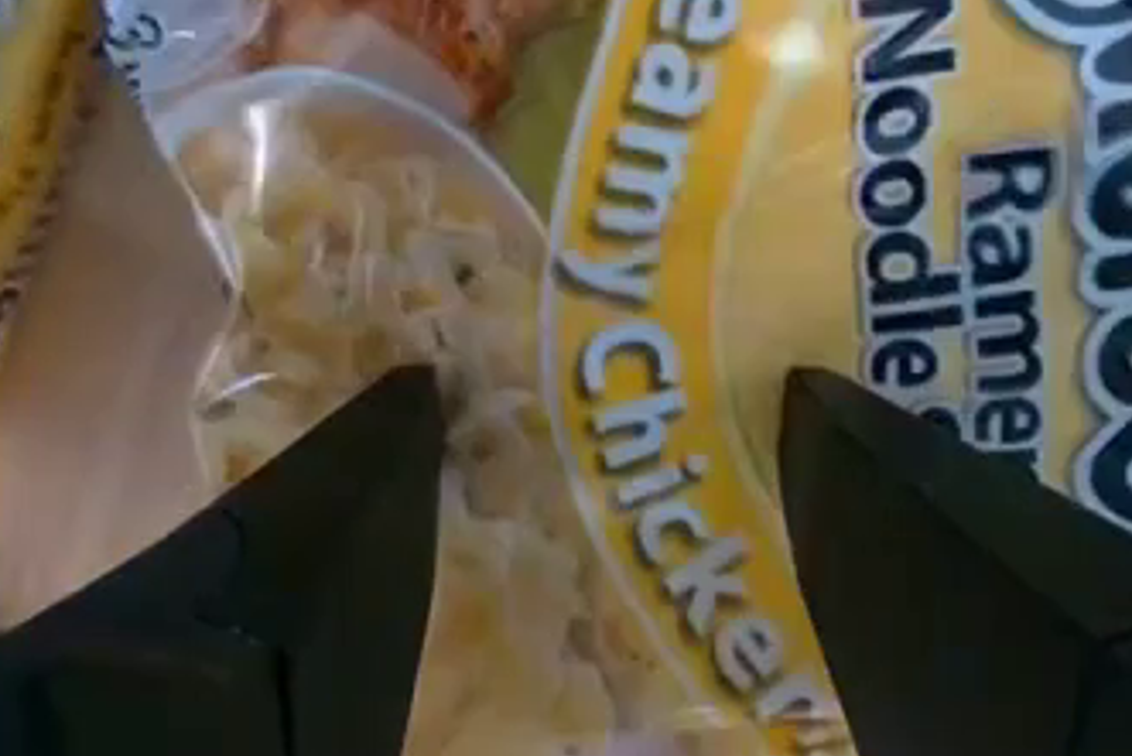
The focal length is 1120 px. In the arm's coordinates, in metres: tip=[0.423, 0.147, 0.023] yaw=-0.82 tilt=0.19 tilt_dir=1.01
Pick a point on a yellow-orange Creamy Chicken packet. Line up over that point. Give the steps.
Yellow-orange Creamy Chicken packet: pixel (774, 224)
Going straight down, the gripper lands at: (617, 417)
Gap right in the image ~ 0.014 m
Gap up in the image ~ 0.020 m
Image right, in the arm's axes = (cos(yaw), sin(yaw)) = (cos(-0.82), sin(-0.82)) = (0.682, -0.731)
Image up, in the arm's axes = (-sin(yaw), cos(yaw)) = (0.731, 0.682)
Move = gap right * image right + gap up * image up = 0.014 * (0.682, -0.731) + 0.020 * (0.731, 0.682) = (0.024, 0.003) m
New position = tip + move = (0.423, 0.147) + (0.024, 0.003) = (0.447, 0.150) m
Length of the move = sqrt(0.024**2 + 0.003**2) = 0.024 m
Already lined up (within 0.02 m)? 0.024 >= 0.02, so no
